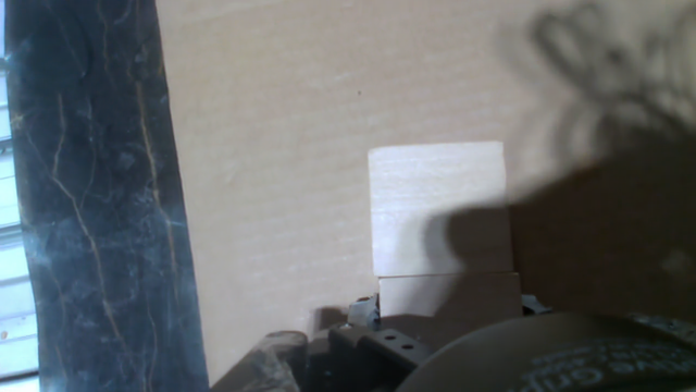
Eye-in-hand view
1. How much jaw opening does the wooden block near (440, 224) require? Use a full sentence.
From the image, the width of the wooden block near (440, 224) is estimated at 0.048 m.
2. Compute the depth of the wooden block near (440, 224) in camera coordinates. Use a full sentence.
The range from the camera to the wooden block near (440, 224) is 0.176 m.
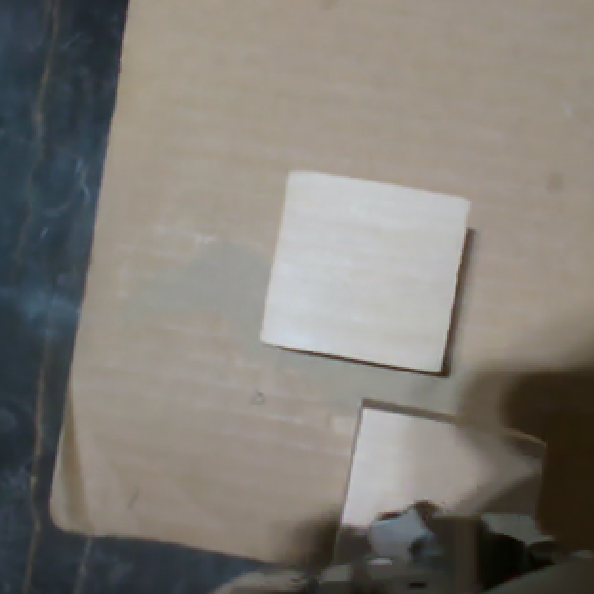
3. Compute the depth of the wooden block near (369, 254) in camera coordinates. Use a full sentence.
The range from the camera to the wooden block near (369, 254) is 0.232 m.
